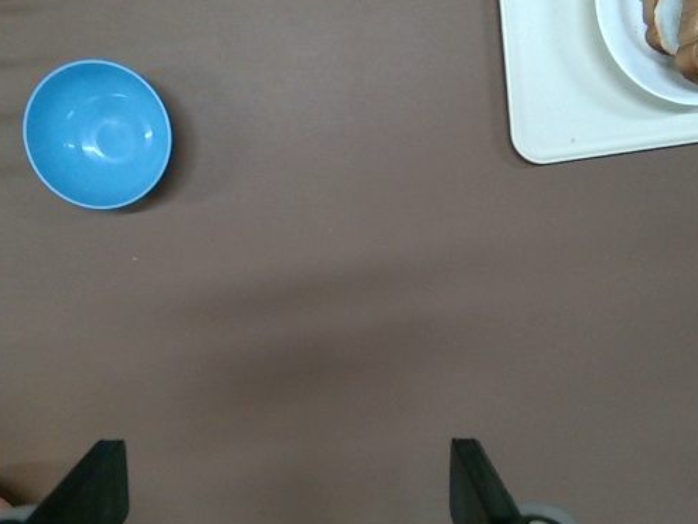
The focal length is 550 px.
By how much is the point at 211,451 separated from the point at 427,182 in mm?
374

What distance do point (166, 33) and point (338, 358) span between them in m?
0.376

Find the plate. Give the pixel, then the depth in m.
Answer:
(626,33), 0.552 m

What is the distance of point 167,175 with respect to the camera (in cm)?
54.6

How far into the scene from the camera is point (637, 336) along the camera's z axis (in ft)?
1.997

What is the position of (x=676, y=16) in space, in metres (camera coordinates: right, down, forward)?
(0.313, -0.236, 0.526)

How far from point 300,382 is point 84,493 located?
0.479 meters

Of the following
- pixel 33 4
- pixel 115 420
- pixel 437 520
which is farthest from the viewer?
pixel 437 520

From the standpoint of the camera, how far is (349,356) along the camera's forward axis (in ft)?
1.950

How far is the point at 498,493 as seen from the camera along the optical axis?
0.397 ft

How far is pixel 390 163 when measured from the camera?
0.560m

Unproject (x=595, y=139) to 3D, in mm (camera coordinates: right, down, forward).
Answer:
(254, -127, 570)

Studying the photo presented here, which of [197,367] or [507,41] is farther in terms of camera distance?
[197,367]

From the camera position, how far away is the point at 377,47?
0.538m

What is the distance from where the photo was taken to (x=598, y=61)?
0.558 metres

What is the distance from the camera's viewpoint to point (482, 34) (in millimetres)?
544

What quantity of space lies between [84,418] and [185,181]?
11.16 inches

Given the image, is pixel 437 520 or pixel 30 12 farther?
pixel 437 520
